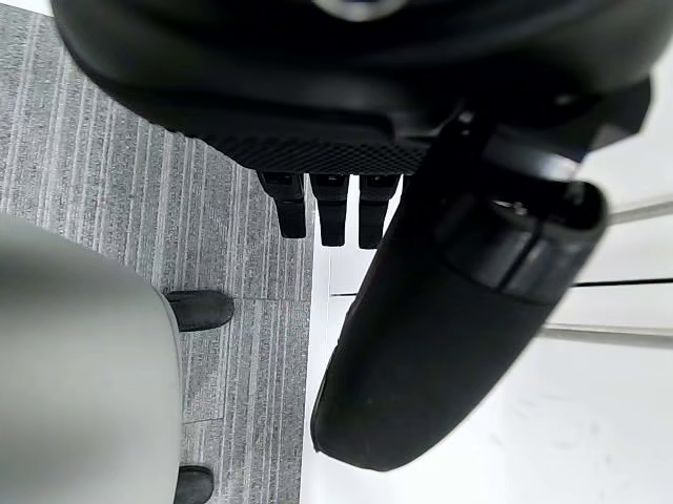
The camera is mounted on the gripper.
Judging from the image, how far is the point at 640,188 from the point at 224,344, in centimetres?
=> Roughly 58 centimetres.
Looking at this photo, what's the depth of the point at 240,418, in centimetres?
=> Roughly 56 centimetres from the viewpoint.
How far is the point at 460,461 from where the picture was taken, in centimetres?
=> About 27 centimetres from the camera.
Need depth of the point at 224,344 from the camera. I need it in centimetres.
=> The depth is 56 centimetres.
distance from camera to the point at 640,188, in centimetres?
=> Estimated at 17 centimetres.
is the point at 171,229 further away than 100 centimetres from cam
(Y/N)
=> N.
